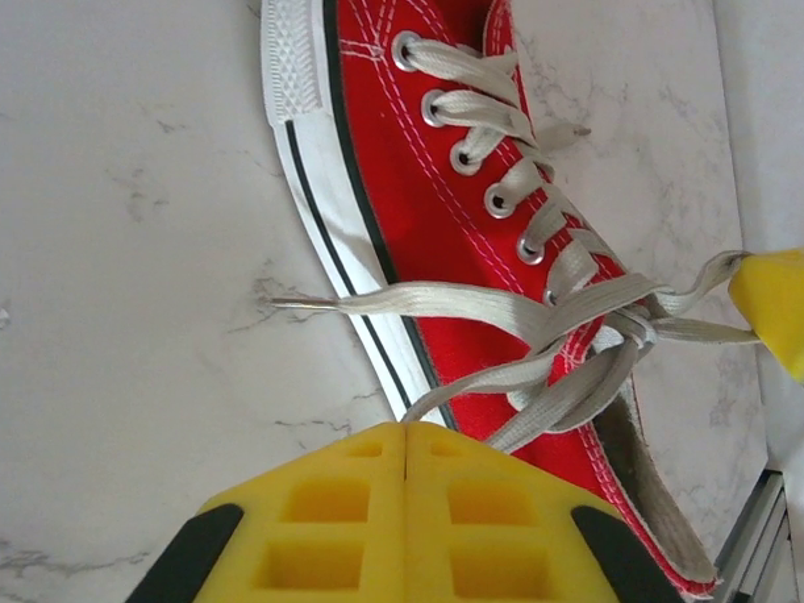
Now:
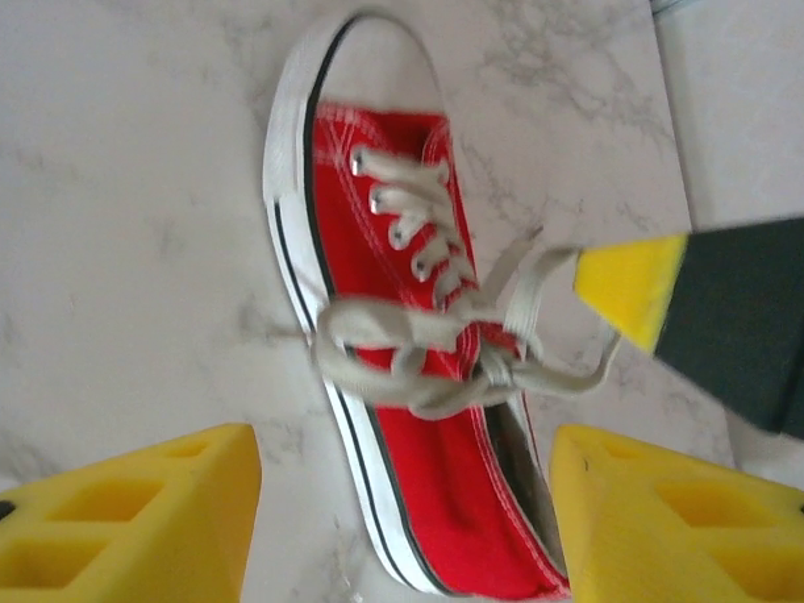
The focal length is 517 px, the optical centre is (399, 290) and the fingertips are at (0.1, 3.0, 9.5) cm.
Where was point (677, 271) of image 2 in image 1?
out of view
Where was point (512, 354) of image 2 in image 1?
[650, 311]
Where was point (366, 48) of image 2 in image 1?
out of view
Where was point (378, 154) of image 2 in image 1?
[430, 38]
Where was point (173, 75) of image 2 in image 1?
out of view
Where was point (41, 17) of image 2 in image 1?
out of view
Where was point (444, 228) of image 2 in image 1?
[527, 144]
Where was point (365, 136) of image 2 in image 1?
[411, 9]
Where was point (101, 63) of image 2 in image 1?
out of view
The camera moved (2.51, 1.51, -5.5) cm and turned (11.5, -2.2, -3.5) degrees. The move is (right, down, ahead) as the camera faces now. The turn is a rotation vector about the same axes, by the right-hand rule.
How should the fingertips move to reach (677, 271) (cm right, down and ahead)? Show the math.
In image 1: out of view, so can't triangulate
Estimated depth: about 13.9 cm
Right of the camera = (x - centre x) * depth / focal length = (677 - 399) * 13.9 / 517 = 7.5 cm
Down from the camera = (y - centre y) * depth / focal length = (271 - 290) * 13.9 / 517 = -0.5 cm
Offset = (right, down, depth) - fingertips = (7.5, -0.5, 13.9) - (0.1, 3.0, 9.5) = (7.4, -3.5, 4.4) cm
Between the fingers? no
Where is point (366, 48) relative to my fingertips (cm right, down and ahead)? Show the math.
In image 1: out of view, so can't triangulate
Estimated depth: about 20.1 cm
Right of the camera = (x - centre x) * depth / focal length = (366 - 399) * 20.1 / 517 = -1.3 cm
Down from the camera = (y - centre y) * depth / focal length = (48 - 290) * 20.1 / 517 = -9.4 cm
Offset = (right, down, depth) - fingertips = (-1.3, -9.4, 20.1) - (0.1, 3.0, 9.5) = (-1.4, -12.4, 10.6) cm
Between the fingers? no
